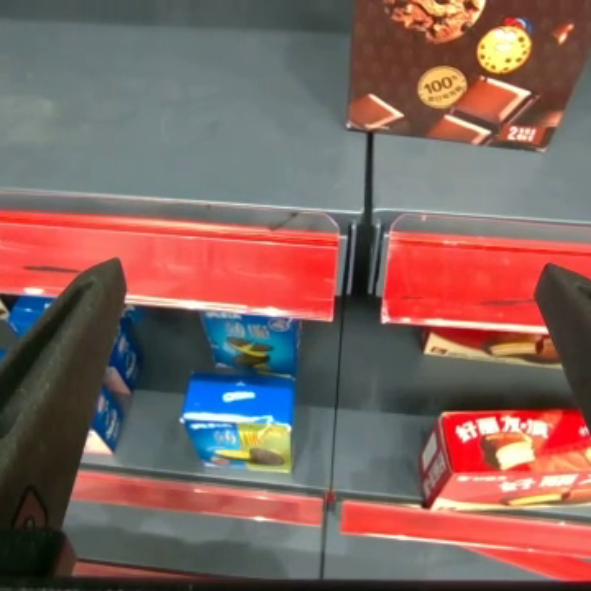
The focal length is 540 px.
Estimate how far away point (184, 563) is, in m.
0.650
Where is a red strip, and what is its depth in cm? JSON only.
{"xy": [69, 255], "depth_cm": 23.9}
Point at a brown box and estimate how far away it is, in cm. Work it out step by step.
Position in the image: (471, 66)
Endpoints: (350, 75), (580, 75)
Span in pixels = 580 - 350 = 230 px
True span ≈ 9.1 cm
Distance = focal length * true span / span in pixels = 540 * 9.1 / 230 = 21.4 cm
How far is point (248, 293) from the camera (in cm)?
24.2
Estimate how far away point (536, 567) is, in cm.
58.5
